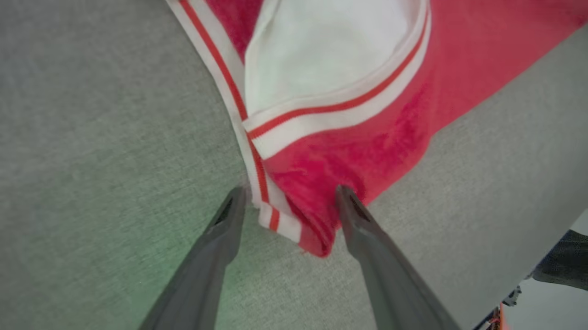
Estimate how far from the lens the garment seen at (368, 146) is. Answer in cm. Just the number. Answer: 13
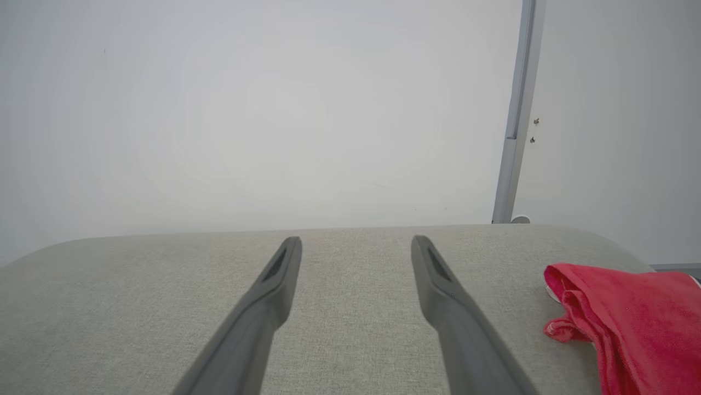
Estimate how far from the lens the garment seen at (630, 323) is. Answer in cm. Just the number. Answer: 18
